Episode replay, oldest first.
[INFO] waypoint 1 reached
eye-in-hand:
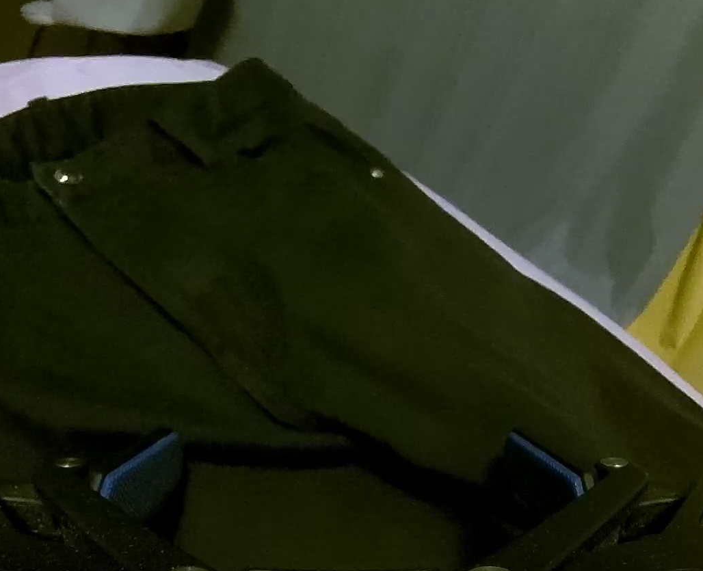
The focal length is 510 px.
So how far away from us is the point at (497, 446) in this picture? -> 16.0 centimeters
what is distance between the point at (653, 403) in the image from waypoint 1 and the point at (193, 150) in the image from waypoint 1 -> 29.1 centimeters
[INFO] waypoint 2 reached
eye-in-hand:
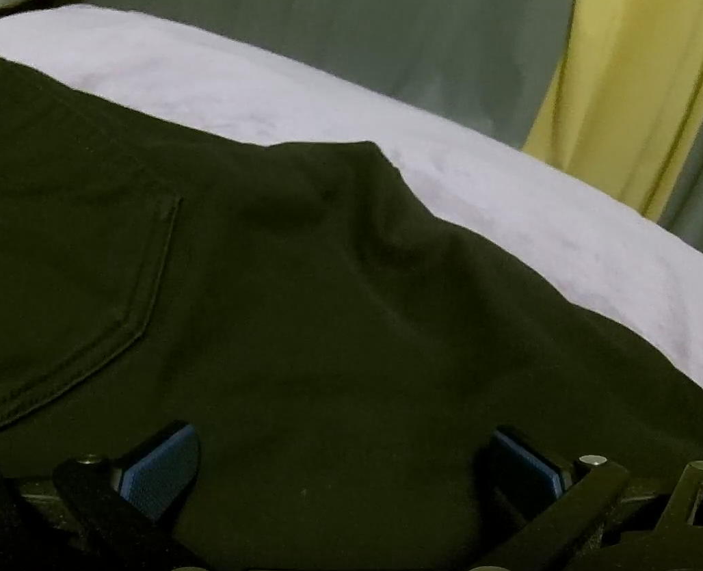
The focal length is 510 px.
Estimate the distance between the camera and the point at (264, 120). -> 33.4 centimeters
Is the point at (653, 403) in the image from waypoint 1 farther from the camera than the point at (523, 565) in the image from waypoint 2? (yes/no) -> yes
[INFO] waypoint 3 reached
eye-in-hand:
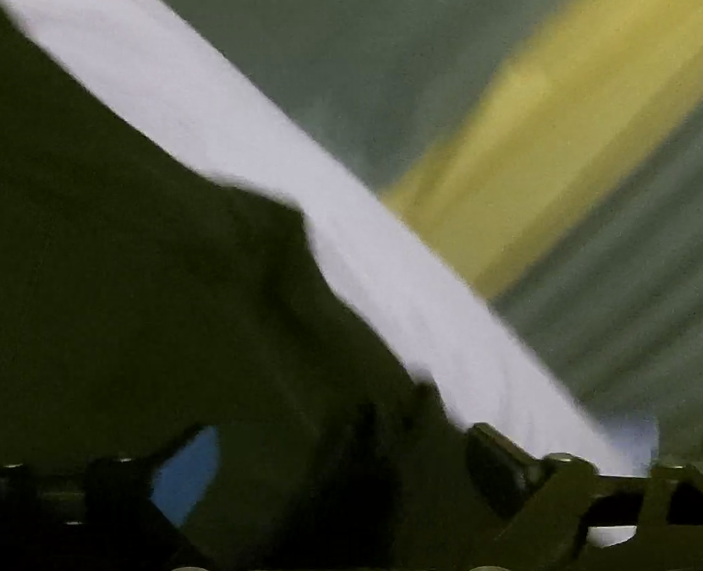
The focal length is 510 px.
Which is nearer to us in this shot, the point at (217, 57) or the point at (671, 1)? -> the point at (217, 57)
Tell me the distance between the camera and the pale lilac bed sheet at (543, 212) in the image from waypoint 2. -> 34.1 centimeters
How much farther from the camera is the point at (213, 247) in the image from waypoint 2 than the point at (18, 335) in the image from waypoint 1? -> 6.1 centimeters
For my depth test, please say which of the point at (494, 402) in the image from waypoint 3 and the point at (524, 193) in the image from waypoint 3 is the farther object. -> the point at (524, 193) in the image from waypoint 3
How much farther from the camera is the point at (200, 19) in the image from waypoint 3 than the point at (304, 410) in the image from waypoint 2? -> 80.5 centimeters
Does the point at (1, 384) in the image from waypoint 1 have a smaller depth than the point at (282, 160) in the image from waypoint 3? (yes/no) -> yes
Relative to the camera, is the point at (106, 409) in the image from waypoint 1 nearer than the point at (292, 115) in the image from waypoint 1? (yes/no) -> yes
